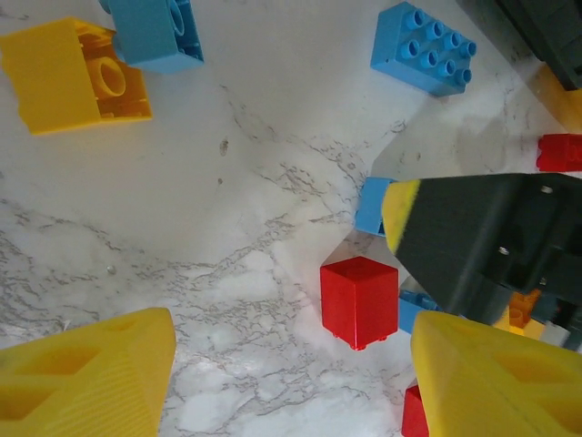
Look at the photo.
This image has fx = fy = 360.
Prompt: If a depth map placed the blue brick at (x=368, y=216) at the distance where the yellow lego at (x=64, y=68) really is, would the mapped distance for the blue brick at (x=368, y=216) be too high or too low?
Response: too low

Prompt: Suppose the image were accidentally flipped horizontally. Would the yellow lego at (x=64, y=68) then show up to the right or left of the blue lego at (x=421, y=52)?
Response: right

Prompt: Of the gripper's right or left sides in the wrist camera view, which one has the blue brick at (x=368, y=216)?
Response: right

